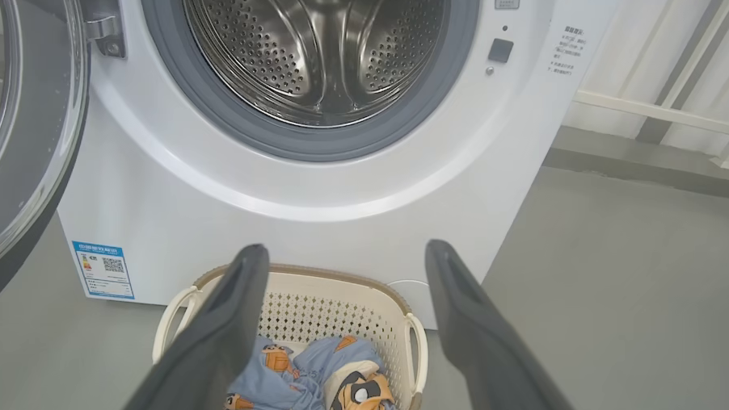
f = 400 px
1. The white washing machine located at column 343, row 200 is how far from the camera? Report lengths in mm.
503
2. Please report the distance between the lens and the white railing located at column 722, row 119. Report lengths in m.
1.289
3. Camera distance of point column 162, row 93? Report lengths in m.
0.407
